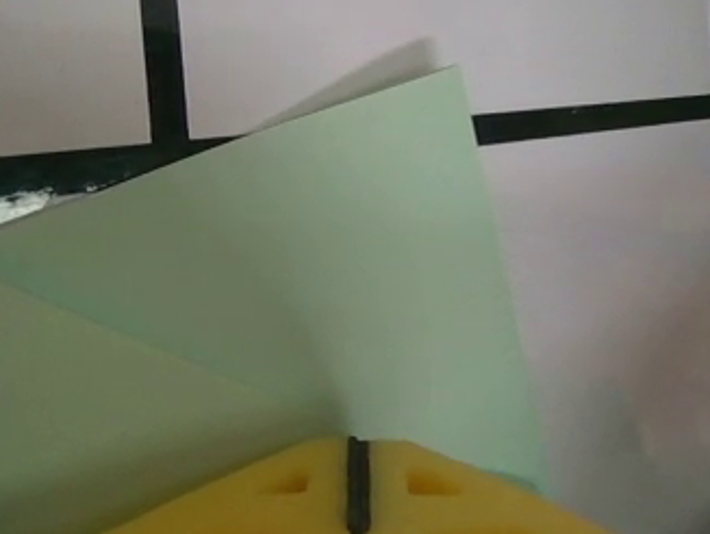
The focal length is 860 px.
Along the camera's viewing axis, the spot at pixel (x=452, y=31) is 10 cm out.
The spot at pixel (x=20, y=344) sits 7 cm from the camera.
Taking depth into account, the spot at pixel (x=296, y=489) and the spot at pixel (x=452, y=31) are 6 cm apart.
The spot at pixel (x=224, y=513) appears at a camera distance of 8 cm.
